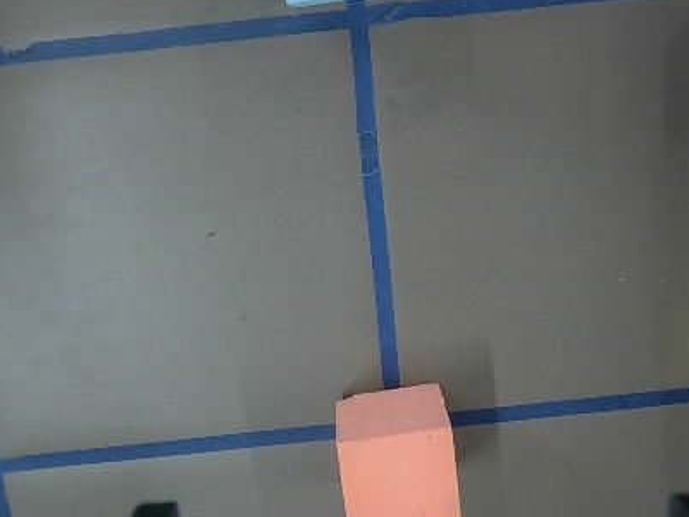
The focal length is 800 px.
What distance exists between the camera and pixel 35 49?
1.391ft

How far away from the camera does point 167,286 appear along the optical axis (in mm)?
459

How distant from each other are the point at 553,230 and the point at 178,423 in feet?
0.810

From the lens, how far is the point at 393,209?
44.7cm

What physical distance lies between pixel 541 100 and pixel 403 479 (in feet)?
0.706

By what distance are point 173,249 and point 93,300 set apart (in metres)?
0.056

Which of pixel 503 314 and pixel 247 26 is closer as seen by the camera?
pixel 247 26

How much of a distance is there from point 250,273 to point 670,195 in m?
0.240

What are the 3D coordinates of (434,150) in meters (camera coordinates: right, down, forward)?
(0.050, -0.059, 0.438)

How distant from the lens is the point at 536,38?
422mm

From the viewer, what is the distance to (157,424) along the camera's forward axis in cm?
48.3

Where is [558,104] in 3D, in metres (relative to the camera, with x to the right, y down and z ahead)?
(0.117, -0.084, 0.431)

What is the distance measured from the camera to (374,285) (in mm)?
459

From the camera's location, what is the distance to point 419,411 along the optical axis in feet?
1.446

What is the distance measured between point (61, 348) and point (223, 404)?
99 millimetres

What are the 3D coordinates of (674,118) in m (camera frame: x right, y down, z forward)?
(0.180, -0.077, 0.432)

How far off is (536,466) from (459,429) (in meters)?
0.054

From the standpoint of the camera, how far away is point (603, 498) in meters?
0.495

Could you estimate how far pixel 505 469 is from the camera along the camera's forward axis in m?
0.490

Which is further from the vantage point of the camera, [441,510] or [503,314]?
[503,314]
